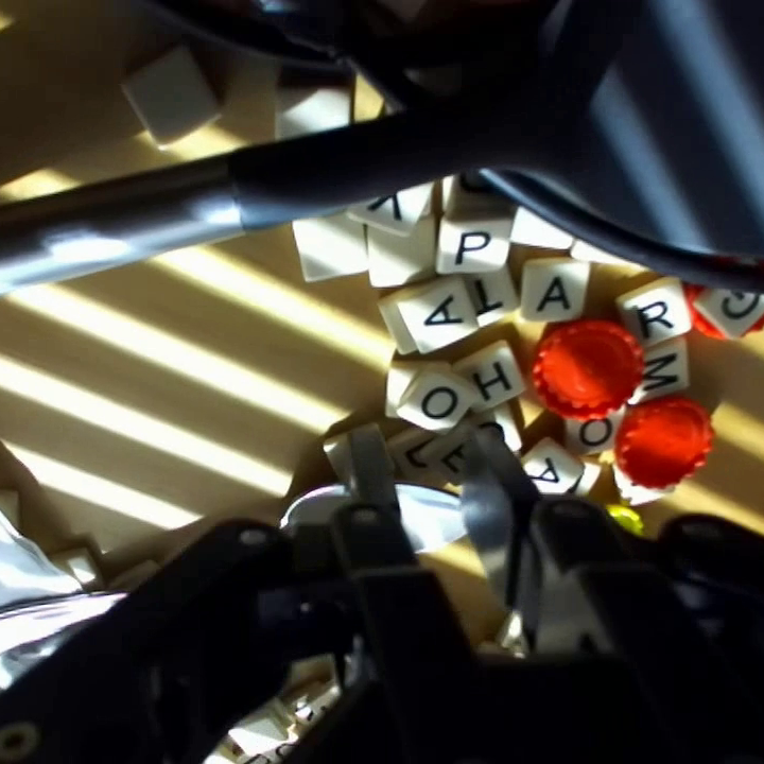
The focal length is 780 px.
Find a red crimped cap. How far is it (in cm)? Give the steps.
Position in the image: (587, 364)
Edges: (533, 369), (643, 369)
Size in the image = 643 - 533 = 110 px
Physical size ≈ 3.2 cm
Depth = focal length · physical size / size in the image = 780 · 3.2 / 110 = 22.7 cm
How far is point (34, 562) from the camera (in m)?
0.26
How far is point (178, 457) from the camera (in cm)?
25.1
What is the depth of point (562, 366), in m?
0.23
